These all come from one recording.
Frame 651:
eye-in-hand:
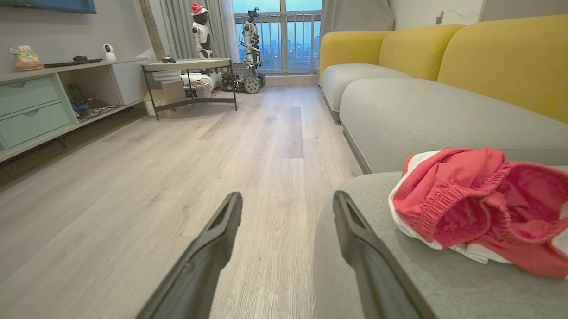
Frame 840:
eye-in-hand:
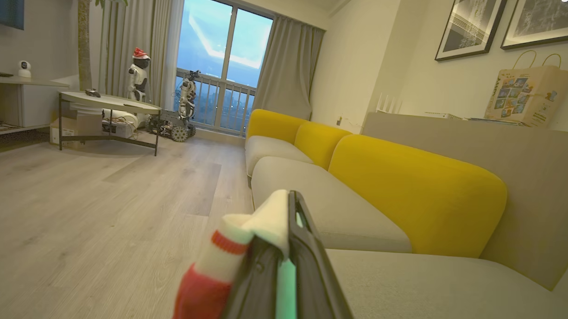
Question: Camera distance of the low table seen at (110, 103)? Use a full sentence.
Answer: In camera coordinates, the low table seen at (110, 103) has a depth of 74.7 inches.

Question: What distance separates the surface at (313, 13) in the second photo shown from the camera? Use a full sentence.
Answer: The surface at (313, 13) in the second photo shown appears at a camera distance of 142.2 inches.

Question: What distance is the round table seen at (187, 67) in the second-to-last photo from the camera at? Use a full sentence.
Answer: Judging by eye, the round table seen at (187, 67) in the second-to-last photo is 75.9 inches from the camera.

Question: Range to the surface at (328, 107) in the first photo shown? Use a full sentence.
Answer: The depth of the surface at (328, 107) in the first photo shown is 88.8 inches.

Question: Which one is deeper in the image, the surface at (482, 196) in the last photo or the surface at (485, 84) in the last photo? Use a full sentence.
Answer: Comparing how far the surface at (485, 84) in the last photo and the surface at (482, 196) in the last photo are from the camera, the farther is the surface at (485, 84) in the last photo.

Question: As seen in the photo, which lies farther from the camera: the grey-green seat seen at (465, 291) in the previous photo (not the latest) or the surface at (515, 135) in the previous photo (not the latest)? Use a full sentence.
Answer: Comparing how far the grey-green seat seen at (465, 291) in the previous photo (not the latest) and the surface at (515, 135) in the previous photo (not the latest) are from the camera, the farther is the surface at (515, 135) in the previous photo (not the latest).

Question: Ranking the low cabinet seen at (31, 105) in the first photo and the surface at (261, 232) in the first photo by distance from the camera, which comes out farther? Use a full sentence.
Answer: Seen from the camera, of the low cabinet seen at (31, 105) in the first photo and the surface at (261, 232) in the first photo the further one is the low cabinet seen at (31, 105) in the first photo.

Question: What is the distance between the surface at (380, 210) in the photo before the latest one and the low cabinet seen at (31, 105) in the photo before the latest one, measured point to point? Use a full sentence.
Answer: The surface at (380, 210) in the photo before the latest one and the low cabinet seen at (31, 105) in the photo before the latest one are 71.1 inches apart.

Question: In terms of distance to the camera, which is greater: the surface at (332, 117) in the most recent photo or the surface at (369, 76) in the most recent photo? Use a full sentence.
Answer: Of the surface at (332, 117) in the most recent photo and the surface at (369, 76) in the most recent photo, the one farther from the camera is the surface at (332, 117) in the most recent photo.

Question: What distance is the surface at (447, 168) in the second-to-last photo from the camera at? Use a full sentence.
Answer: The distance from the camera to the surface at (447, 168) in the second-to-last photo comes out to 10.2 inches.

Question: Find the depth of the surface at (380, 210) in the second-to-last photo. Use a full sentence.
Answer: The surface at (380, 210) in the second-to-last photo appears at a camera distance of 14.0 inches.

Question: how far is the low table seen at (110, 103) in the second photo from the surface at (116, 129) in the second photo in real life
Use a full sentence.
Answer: The straight-line distance between the surface at (116, 129) in the second photo and the low table seen at (110, 103) in the second photo is 33.2 inches.

